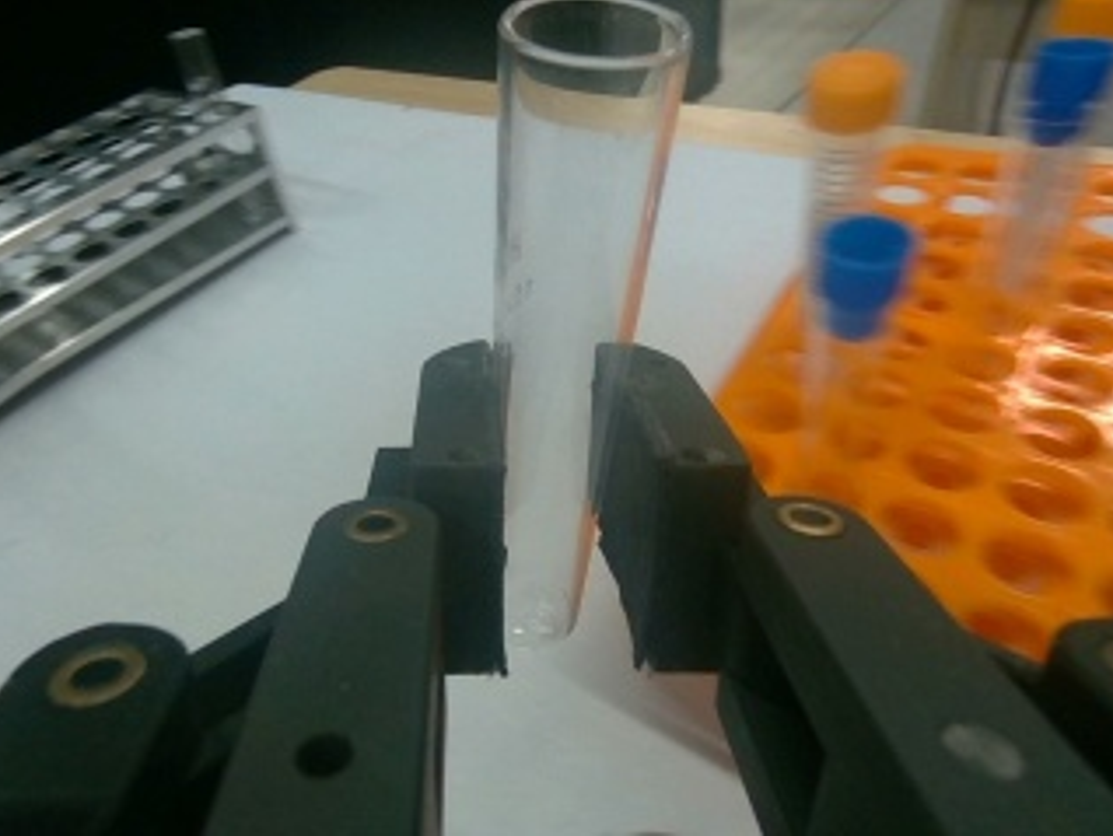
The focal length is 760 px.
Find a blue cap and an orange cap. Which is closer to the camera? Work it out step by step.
Blue cap: pixel (866, 246), depth ≈ 13.6 cm
Orange cap: pixel (855, 78), depth ≈ 17.4 cm
Compare the depths: 13.6 < 17.4
Closer: blue cap
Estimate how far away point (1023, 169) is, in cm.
21.9
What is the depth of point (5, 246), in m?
0.323
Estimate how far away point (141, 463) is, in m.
0.313
